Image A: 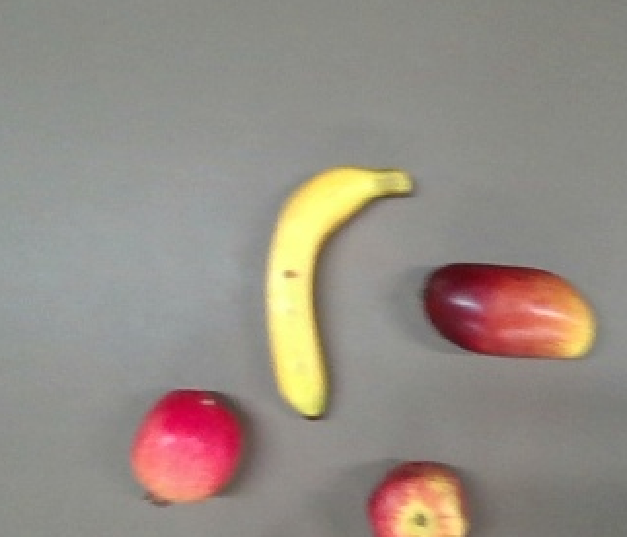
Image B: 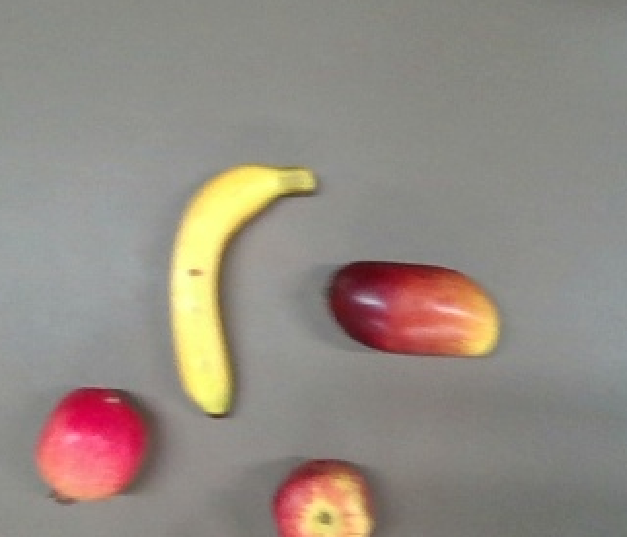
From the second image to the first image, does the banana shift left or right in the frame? right
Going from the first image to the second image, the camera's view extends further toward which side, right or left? right
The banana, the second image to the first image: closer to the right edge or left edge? right edge
